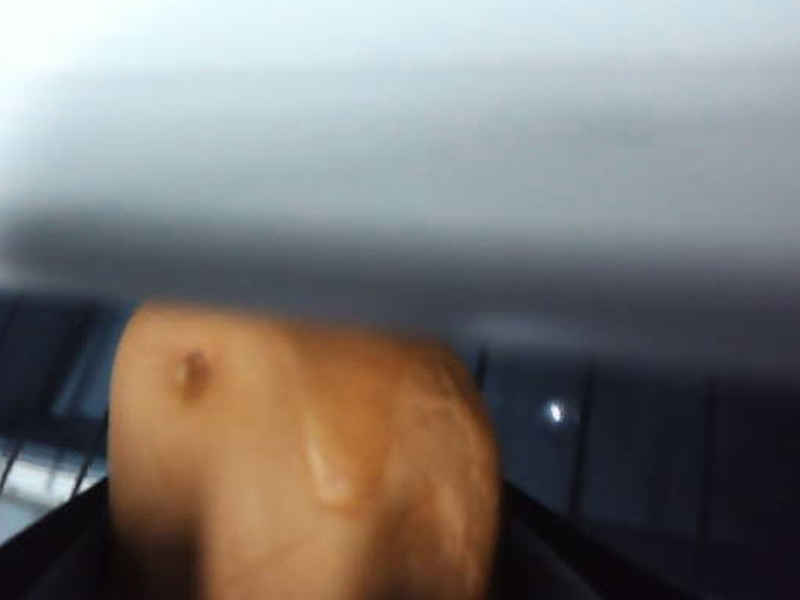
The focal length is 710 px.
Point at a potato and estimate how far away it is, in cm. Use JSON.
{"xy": [306, 487], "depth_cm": 8.5}
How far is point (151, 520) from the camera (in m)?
0.10
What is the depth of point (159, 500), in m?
0.09
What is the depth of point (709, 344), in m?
0.09
